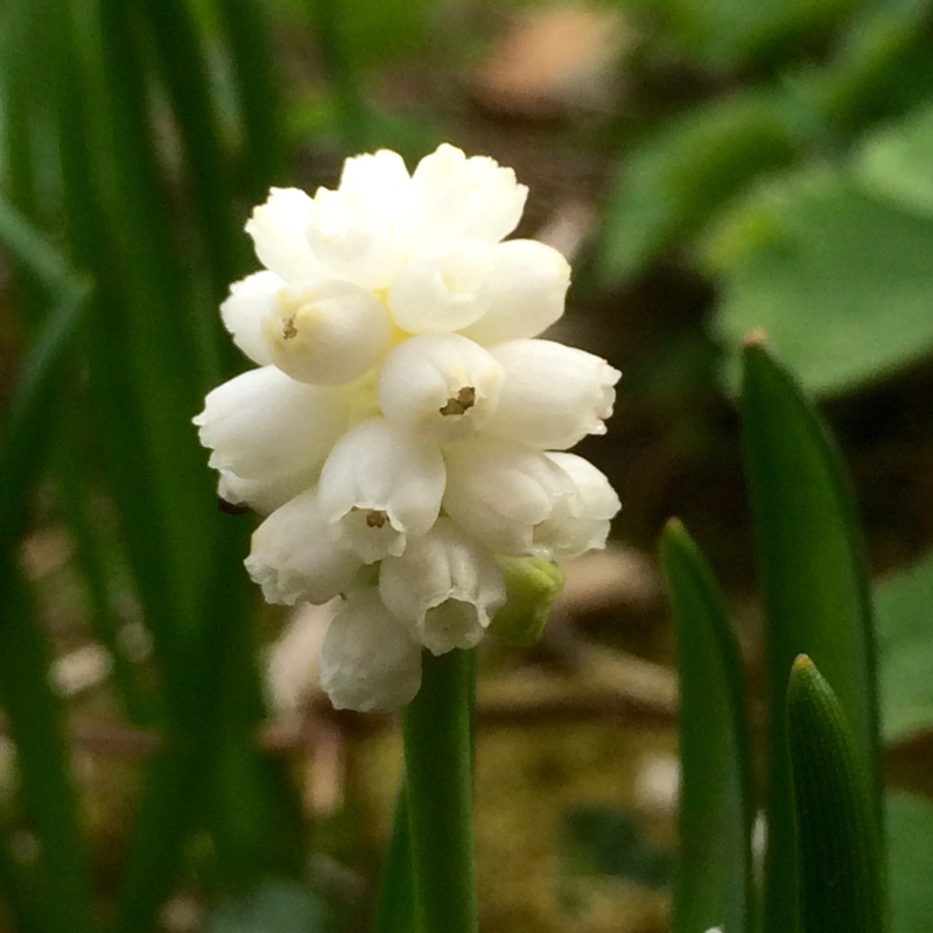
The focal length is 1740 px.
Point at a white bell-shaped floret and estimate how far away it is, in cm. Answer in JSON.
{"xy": [269, 434], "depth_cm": 6.9}
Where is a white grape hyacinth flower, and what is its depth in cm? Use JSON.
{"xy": [405, 411], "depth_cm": 6.7}
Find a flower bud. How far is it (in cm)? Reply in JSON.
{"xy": [369, 657], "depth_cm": 6.8}
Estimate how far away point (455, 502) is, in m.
0.069
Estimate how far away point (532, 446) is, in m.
0.070
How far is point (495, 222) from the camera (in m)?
0.071
